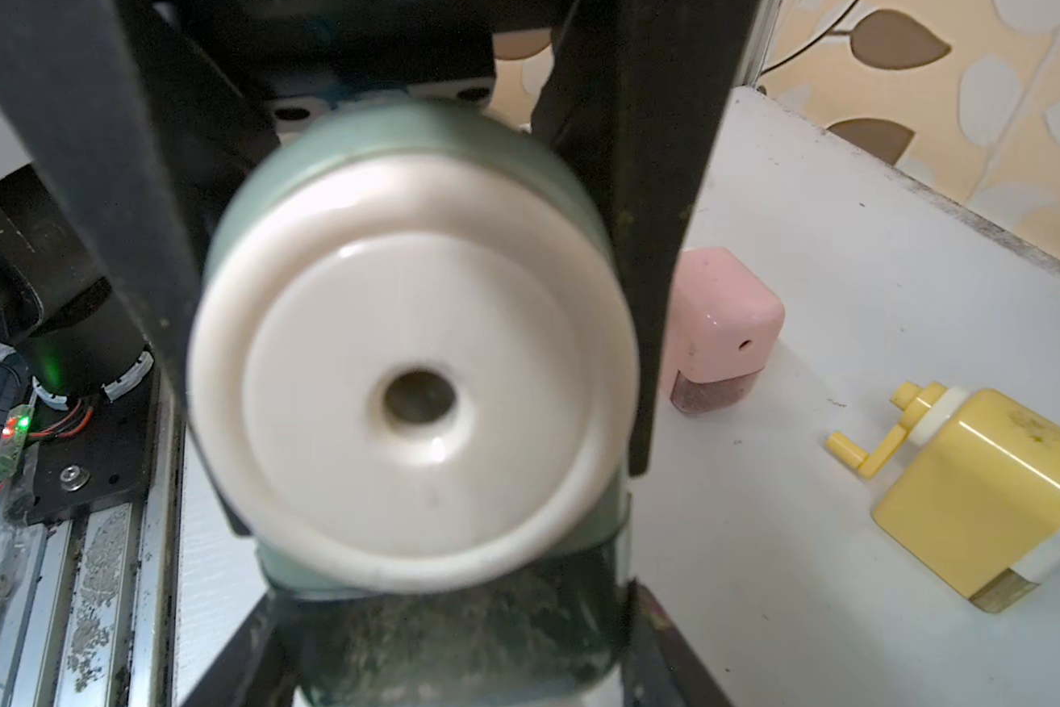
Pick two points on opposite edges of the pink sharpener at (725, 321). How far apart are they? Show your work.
Real size ≈ 9.1 cm
Edge pixels: (713, 410), (735, 257)
Size in pixels = √((735 - 713)² + (410 - 257)²) = 155 px
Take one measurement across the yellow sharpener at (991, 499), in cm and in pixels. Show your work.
Real size ≈ 9.1 cm
Edge pixels: (945, 582), (1039, 416)
Size in pixels = √((1039 - 945)² + (582 - 416)²) = 191 px
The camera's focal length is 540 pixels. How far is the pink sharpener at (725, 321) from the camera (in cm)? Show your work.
Distance from the camera = focal length × real size / size in pixels = 540 × 9.1 / 155 = 31.7 cm
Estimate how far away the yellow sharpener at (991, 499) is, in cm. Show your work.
Distance from the camera = focal length × real size / size in pixels = 540 × 9.1 / 191 = 25.7 cm
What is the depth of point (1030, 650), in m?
0.252
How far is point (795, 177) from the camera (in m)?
0.567
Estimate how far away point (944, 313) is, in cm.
41.6
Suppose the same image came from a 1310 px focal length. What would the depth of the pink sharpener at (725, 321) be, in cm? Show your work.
Distance from the camera = focal length × real size / size in pixels = 1310 × 9.1 / 155 = 76.9 cm
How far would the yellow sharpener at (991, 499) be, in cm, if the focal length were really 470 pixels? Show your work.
Distance from the camera = focal length × real size / size in pixels = 470 × 9.1 / 191 = 22.4 cm
